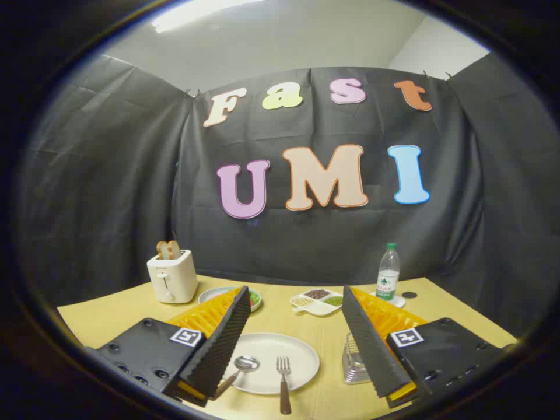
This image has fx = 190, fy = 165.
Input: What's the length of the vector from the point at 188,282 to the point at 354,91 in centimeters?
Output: 119
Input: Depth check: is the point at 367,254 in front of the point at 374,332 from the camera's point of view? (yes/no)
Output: no
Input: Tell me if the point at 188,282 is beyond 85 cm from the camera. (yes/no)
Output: no
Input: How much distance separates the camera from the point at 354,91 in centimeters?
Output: 73
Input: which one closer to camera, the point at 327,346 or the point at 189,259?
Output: point at 327,346
